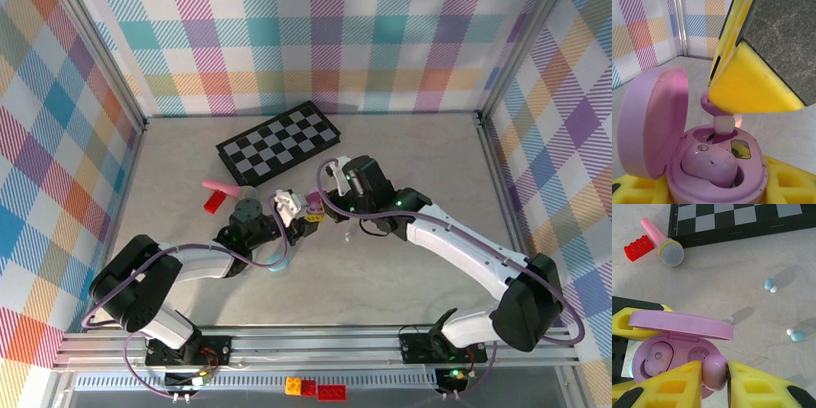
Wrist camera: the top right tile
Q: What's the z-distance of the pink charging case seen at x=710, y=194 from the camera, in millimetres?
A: 50
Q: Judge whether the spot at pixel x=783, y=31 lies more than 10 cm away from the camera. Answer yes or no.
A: No
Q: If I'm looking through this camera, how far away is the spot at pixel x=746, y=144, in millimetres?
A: 79
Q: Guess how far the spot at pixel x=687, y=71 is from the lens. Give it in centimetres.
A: 61.2
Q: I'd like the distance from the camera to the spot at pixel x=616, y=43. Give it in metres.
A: 0.524
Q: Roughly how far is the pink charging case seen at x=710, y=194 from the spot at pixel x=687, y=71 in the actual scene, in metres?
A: 0.587
